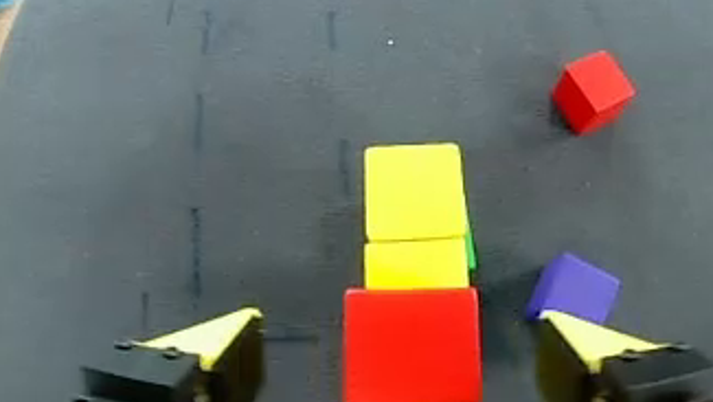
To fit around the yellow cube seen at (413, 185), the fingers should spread 1.2 inches.
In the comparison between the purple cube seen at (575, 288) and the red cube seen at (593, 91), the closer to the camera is the purple cube.
